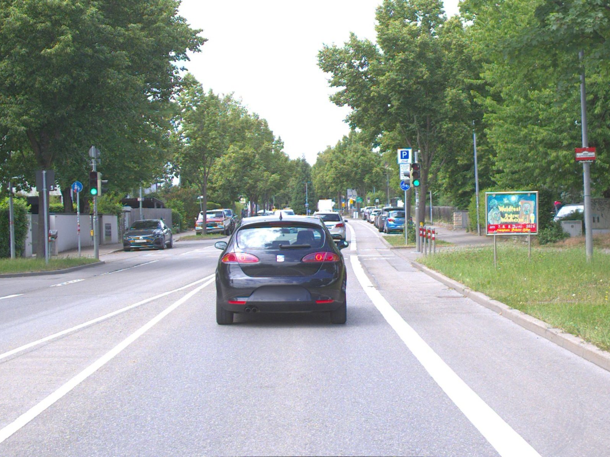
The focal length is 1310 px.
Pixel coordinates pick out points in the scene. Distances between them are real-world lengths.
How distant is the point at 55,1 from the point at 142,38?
3.36 metres

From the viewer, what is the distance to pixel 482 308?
65.3 feet

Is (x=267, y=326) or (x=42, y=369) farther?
(x=267, y=326)

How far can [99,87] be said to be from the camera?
37.9m

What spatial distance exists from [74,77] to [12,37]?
195 centimetres

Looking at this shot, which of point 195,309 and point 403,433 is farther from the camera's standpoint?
point 195,309

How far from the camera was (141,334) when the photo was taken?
51.4 feet

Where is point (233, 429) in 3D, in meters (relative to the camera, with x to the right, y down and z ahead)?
(-0.49, 1.37, 8.97)

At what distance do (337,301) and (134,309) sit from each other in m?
4.73

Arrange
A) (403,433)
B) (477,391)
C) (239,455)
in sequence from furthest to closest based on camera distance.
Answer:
1. (477,391)
2. (403,433)
3. (239,455)

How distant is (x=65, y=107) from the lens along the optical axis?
3762 centimetres

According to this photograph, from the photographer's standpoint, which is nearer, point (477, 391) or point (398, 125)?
point (477, 391)

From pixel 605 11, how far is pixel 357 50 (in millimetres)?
30052

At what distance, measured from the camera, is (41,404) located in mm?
10016

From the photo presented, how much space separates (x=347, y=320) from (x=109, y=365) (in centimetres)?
470

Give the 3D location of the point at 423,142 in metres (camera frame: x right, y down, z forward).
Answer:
(5.00, -3.60, 54.94)

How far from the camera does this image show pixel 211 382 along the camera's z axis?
1132 centimetres

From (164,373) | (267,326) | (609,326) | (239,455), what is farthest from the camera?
(267,326)

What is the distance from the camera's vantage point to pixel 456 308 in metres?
20.0

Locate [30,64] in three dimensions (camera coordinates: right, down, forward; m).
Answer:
(-7.53, -4.48, 35.90)

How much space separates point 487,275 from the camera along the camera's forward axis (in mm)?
24996

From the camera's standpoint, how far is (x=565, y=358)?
13.5m

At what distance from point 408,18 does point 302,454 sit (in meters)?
47.9
